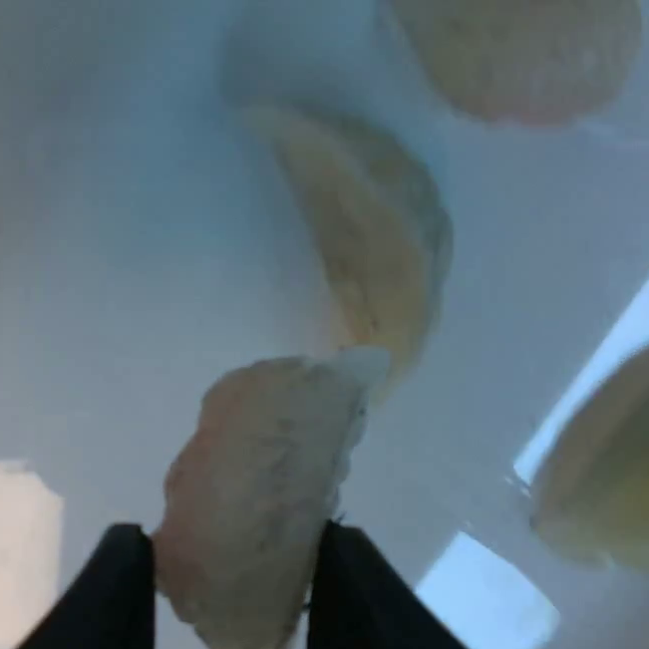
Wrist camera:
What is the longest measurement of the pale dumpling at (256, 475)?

37 millimetres

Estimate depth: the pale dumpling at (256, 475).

105 millimetres

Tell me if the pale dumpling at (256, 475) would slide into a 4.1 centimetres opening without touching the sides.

yes

